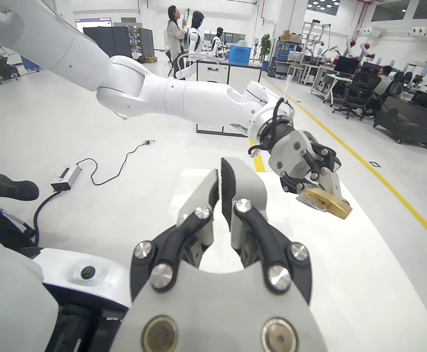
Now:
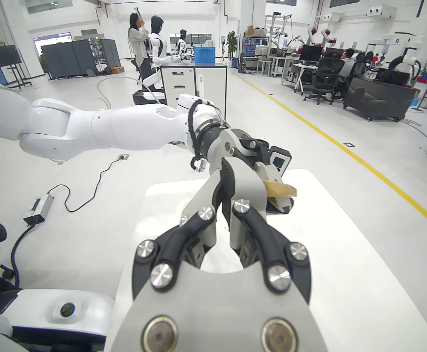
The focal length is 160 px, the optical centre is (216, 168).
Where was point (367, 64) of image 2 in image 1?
[404, 84]
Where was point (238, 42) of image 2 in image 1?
[272, 45]
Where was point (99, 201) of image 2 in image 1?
[123, 179]
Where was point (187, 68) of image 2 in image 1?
[223, 65]
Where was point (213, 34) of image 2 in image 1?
[247, 35]
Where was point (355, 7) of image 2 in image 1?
[398, 24]
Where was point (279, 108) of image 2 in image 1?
[306, 117]
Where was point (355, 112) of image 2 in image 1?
[385, 132]
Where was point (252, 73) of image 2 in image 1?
[281, 78]
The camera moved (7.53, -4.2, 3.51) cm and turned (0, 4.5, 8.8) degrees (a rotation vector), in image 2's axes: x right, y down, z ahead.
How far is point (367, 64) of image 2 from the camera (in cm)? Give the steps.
Match in image 1: (404, 84)
Lens distortion: too large to triangulate
Estimated depth ≈ 295.5 cm
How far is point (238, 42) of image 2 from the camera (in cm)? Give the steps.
Match in image 1: (272, 45)
Lens distortion: too large to triangulate
Estimated depth ≈ 564.3 cm
